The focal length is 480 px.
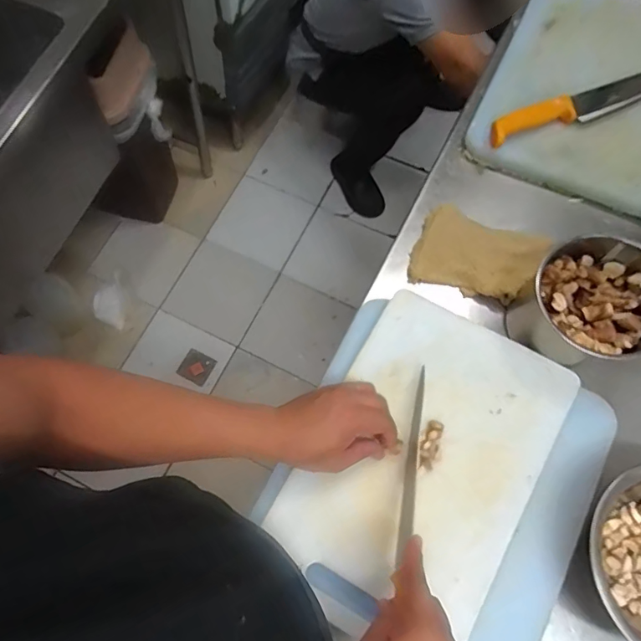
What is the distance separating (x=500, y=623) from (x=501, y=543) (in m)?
0.085

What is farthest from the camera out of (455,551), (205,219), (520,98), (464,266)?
(205,219)

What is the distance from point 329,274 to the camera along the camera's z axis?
6.000ft

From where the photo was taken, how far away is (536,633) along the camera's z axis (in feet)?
1.699

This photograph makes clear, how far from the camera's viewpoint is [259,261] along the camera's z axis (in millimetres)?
1752

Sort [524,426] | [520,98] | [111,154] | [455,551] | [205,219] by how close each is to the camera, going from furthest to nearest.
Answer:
[205,219] > [111,154] > [520,98] > [524,426] > [455,551]

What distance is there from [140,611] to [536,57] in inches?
36.49

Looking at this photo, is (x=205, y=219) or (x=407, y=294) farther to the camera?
(x=205, y=219)

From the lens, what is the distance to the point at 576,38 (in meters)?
0.867

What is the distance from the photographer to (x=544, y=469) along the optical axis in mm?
595

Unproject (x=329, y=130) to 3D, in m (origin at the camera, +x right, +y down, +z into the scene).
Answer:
(0.018, -0.702, 1.899)

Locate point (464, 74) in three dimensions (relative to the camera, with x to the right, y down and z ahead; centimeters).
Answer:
(29.3, -50.8, 111.0)

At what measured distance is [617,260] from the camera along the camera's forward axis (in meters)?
0.649

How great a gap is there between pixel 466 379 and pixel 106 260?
1347 millimetres

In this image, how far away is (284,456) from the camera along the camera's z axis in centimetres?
48.9

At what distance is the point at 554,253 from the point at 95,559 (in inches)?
23.49

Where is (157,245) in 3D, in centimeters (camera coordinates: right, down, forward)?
(-57.5, -25.4, 164.3)

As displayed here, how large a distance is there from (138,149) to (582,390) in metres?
1.378

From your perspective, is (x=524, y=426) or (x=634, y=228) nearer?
(x=524, y=426)

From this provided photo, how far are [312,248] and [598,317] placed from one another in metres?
1.288

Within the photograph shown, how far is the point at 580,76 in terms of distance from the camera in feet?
2.725

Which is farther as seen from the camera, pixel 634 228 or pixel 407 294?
pixel 634 228

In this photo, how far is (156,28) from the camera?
1.307m
